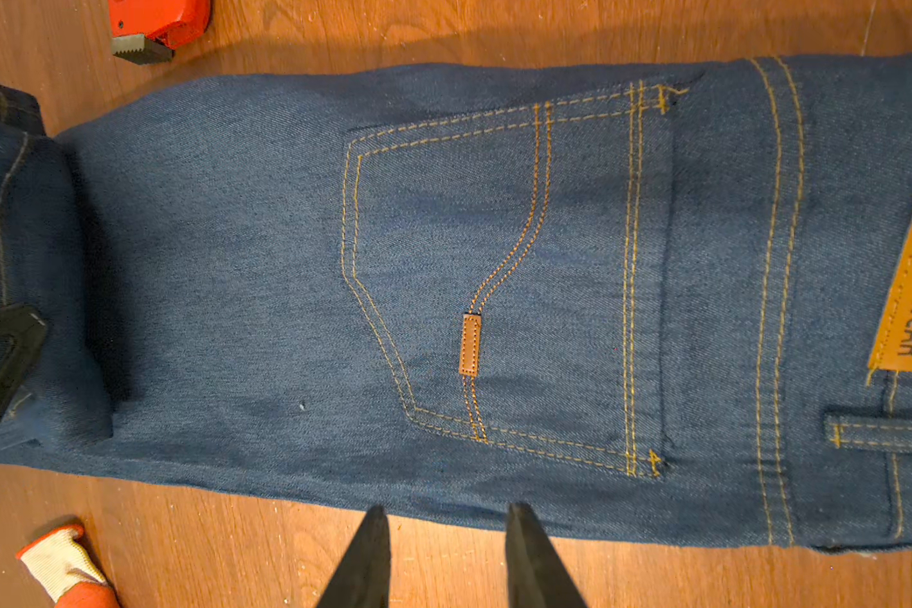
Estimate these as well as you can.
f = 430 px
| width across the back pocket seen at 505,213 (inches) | 6 |
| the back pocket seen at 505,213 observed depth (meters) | 0.18 |
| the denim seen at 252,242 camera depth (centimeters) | 23 |
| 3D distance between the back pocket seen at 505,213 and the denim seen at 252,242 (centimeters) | 14 |
